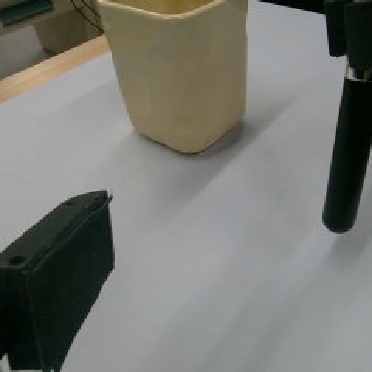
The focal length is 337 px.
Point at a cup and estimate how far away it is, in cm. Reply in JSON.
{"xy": [177, 70], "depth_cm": 21.2}
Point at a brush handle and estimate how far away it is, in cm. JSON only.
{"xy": [354, 146], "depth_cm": 14.6}
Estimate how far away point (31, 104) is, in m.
0.334
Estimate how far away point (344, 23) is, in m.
0.122
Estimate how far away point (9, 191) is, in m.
0.250
